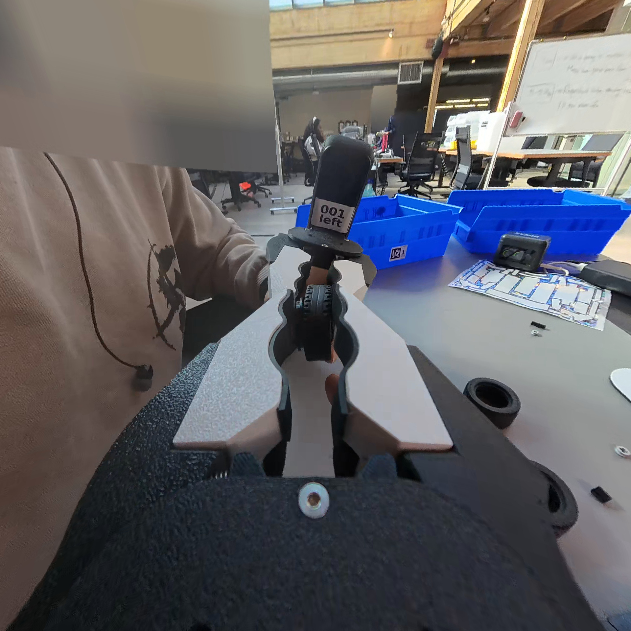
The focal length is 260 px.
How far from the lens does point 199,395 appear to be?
0.075 meters

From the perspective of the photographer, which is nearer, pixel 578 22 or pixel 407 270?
pixel 407 270

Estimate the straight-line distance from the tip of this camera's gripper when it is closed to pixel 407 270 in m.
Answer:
0.426

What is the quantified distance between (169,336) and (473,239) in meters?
0.610

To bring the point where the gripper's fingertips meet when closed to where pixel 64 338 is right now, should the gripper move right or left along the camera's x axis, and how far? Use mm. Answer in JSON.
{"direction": "left", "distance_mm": 159}

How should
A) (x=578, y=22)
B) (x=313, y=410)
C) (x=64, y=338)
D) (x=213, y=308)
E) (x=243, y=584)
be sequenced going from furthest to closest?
(x=578, y=22), (x=213, y=308), (x=313, y=410), (x=64, y=338), (x=243, y=584)

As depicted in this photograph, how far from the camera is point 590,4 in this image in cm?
456.2

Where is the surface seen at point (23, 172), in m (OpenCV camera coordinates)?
(-0.169, -0.083, 0.153)

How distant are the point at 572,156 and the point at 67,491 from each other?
3774mm

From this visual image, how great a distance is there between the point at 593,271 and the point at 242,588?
63.7 centimetres

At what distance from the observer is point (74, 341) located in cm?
17.5

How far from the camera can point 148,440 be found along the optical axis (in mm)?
63

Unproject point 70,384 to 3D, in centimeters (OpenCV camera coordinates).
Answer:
(-15.9, 4.4, 17.1)

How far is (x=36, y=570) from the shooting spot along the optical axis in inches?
5.96

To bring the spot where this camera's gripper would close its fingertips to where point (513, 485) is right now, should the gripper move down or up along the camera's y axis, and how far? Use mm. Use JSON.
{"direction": "down", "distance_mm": 50}

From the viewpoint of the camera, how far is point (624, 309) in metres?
0.387

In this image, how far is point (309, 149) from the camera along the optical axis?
3720 mm

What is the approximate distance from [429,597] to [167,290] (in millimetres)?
298

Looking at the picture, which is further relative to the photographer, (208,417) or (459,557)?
(208,417)

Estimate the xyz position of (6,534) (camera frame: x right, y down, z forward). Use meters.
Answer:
(-0.165, 0.117, 0.141)

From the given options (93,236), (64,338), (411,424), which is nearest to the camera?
(411,424)

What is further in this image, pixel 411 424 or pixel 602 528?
pixel 602 528

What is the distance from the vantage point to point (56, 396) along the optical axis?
6.40 inches

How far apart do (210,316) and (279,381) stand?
324 mm

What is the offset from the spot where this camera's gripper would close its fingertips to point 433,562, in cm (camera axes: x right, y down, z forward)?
(1.9, 5.4, -11.0)

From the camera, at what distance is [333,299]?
0.434 feet
